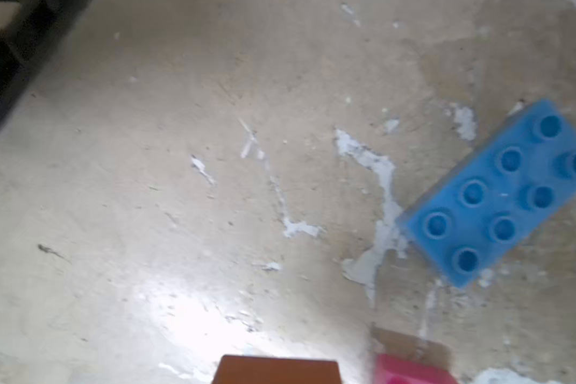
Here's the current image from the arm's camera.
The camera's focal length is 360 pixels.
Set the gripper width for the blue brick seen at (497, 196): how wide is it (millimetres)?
34 millimetres
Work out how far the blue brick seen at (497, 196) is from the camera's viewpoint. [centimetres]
13.3 centimetres
